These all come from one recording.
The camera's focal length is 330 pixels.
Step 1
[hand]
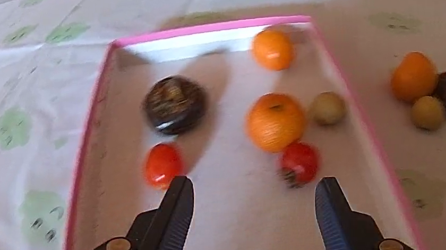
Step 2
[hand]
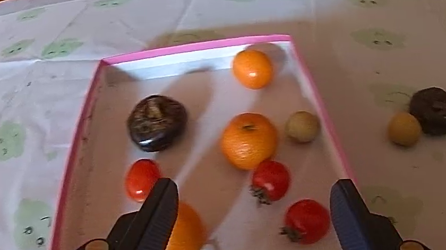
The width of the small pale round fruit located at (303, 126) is 3cm.
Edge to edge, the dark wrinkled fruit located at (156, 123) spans 5cm.
